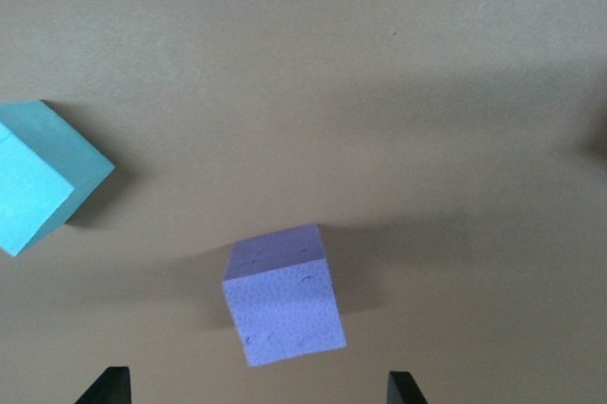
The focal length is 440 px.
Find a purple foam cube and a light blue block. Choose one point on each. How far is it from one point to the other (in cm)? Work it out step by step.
Purple foam cube: at (277, 279), depth ≈ 25.3 cm
Light blue block: at (17, 171), depth ≈ 23.2 cm
Gap in the image plane ≈ 15.2 cm
Depth gap = 25.3 − 23.2 = 2.1 cm
Distance = √(gap in the image plane² + depth gap²) = √(15.2² + 2.1²) = 15.3 cm
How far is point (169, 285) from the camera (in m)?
0.321
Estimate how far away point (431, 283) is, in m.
0.320
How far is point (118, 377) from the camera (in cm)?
14.0
